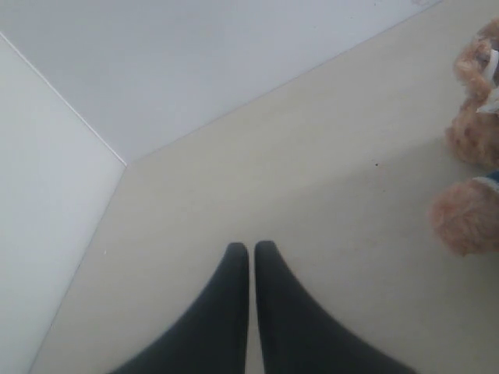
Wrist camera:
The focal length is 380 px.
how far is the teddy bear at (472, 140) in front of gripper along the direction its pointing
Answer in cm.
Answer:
18 cm
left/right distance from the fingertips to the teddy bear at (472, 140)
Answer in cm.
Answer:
Right 17 cm
